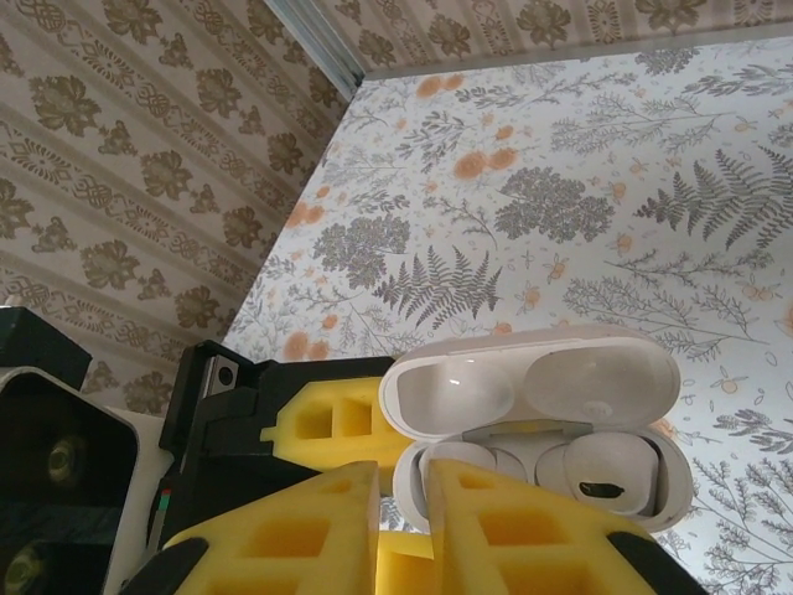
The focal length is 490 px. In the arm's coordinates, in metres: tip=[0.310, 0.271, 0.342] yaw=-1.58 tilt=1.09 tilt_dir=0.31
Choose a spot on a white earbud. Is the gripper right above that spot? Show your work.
White earbud: pixel (607, 470)
Going straight down, the gripper lands at: (648, 559)
Error right in the image ≈ 0.035 m, ignoring height (the point only appears left of the landing spot because of the viewpoint)
Error up in the image ≈ -0.001 m
Image right, in the arm's axes = (cos(yaw), sin(yaw)) = (cos(-1.58), sin(-1.58)) = (-0.009, -1.000)
Image up, in the arm's axes = (-sin(yaw), cos(yaw)) = (1.000, -0.009)
Move = error right × image right + error up × image up = 0.035 × (-0.009, -1.000) + (-0.001) × (1.000, -0.009) = (-0.001, -0.035) m
Goal = tip + move = (0.310, 0.271) + (-0.001, -0.035) = (0.309, 0.236) m
Length of the move = √((-0.001)² + (-0.035)²) = 0.035 m
Lined up (within 0.02 m)? 0.035 ≥ 0.02, so no
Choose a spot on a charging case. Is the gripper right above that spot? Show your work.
Charging case: pixel (518, 396)
Going straight down, the gripper lands at: (648, 559)
Error right in the image ≈ 0.022 m, ignoring height (the point only appears left of the landing spot because of the viewpoint)
Error up in the image ≈ 0.015 m
Image right, in the arm's axes = (cos(yaw), sin(yaw)) = (cos(-1.58), sin(-1.58)) = (-0.009, -1.000)
Image up, in the arm's axes = (-sin(yaw), cos(yaw)) = (1.000, -0.009)
Move = error right × image right + error up × image up = 0.022 × (-0.009, -1.000) + 0.015 × (1.000, -0.009) = (0.015, -0.022) m
Goal = tip + move = (0.310, 0.271) + (0.015, -0.022) = (0.325, 0.249) m
Length of the move = √(0.015² + (-0.022)²) = 0.027 m
Lined up (within 0.02 m)? 0.027 ≥ 0.02, so no
